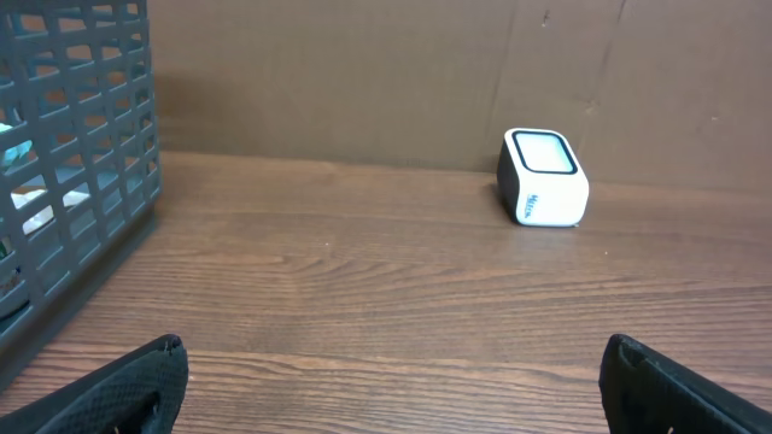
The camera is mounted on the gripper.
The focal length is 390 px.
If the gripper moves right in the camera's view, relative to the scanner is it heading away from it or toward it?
Toward it.

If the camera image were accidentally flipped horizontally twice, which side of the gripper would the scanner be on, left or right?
Right.

